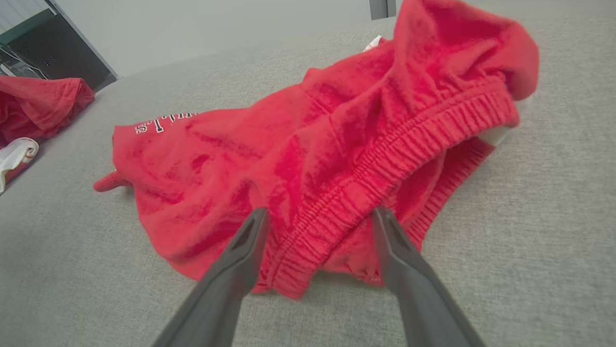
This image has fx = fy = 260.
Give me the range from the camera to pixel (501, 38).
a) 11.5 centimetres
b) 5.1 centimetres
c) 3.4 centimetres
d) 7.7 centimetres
a) 11.5 centimetres
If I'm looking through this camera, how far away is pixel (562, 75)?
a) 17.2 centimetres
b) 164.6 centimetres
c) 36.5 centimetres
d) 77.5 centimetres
a) 17.2 centimetres
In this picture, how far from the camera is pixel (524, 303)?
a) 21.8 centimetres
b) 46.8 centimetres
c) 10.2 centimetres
c) 10.2 centimetres
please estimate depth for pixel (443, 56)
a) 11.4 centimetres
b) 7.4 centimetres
a) 11.4 centimetres
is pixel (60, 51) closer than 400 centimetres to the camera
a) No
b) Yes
b) Yes
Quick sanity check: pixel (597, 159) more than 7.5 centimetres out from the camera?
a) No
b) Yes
b) Yes
